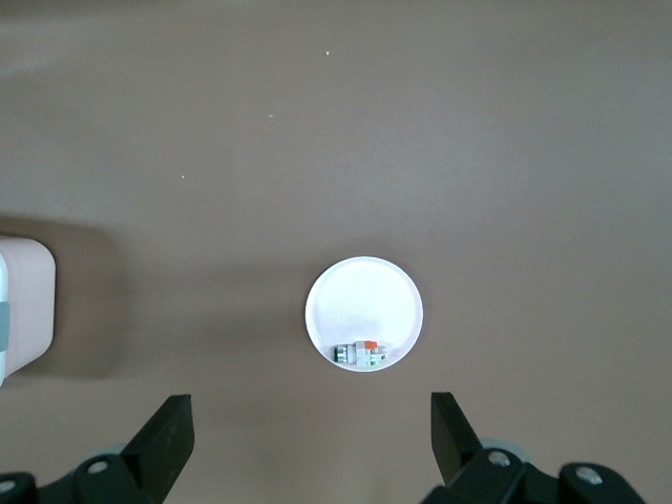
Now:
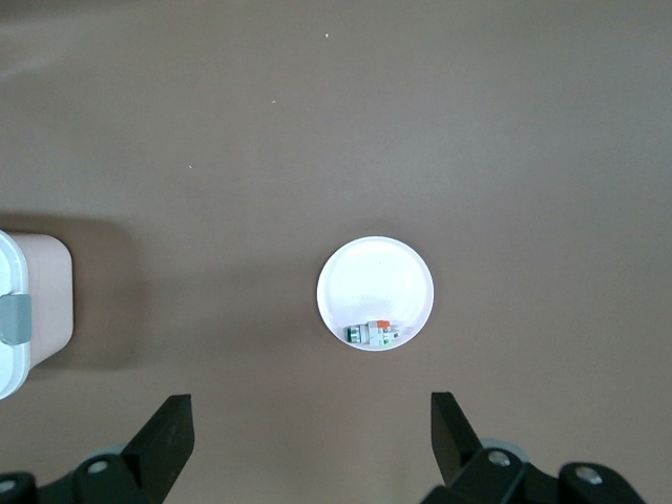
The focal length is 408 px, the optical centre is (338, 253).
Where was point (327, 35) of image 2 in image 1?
[327, 52]
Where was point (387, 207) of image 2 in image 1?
[380, 227]
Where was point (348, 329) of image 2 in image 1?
[335, 348]
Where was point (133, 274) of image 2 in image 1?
[119, 283]
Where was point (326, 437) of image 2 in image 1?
[307, 456]
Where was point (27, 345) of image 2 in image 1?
[4, 354]
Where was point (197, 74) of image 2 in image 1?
[195, 84]
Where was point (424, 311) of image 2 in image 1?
[413, 333]
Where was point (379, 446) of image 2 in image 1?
[361, 468]
